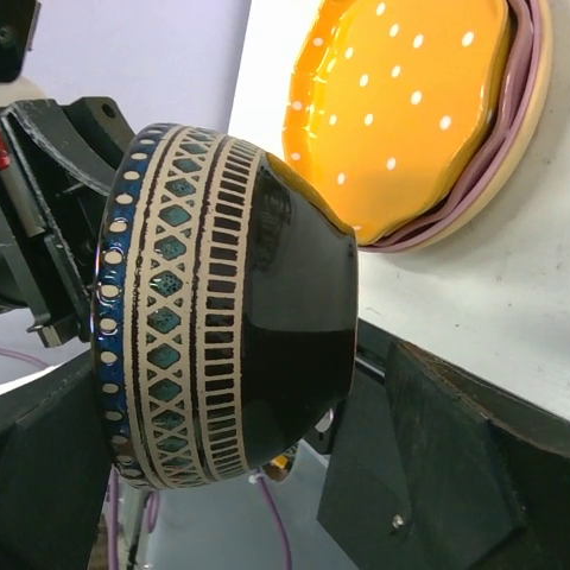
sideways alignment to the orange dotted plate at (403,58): right: 8.7 cm
